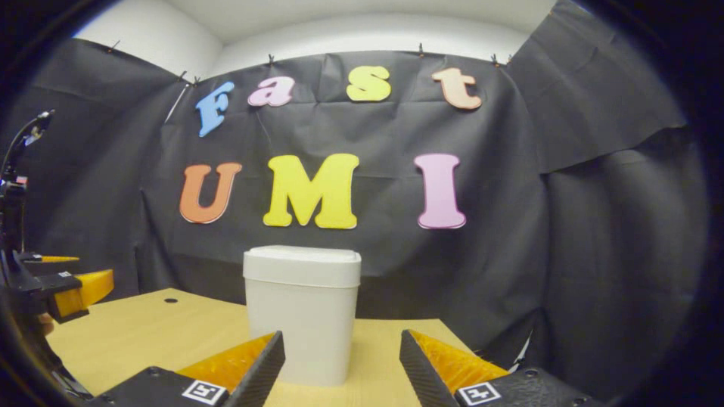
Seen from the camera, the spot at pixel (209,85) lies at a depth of 100.7 centimeters.
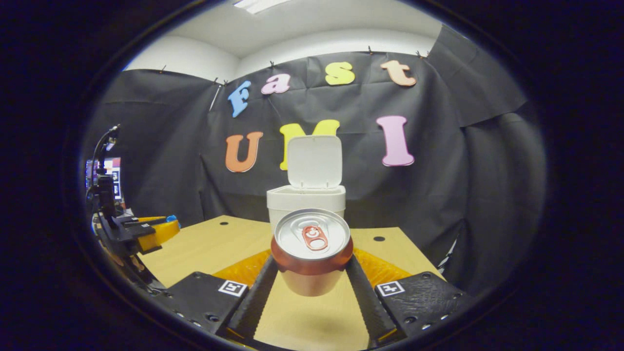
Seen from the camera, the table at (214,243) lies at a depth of 52.1 centimeters.
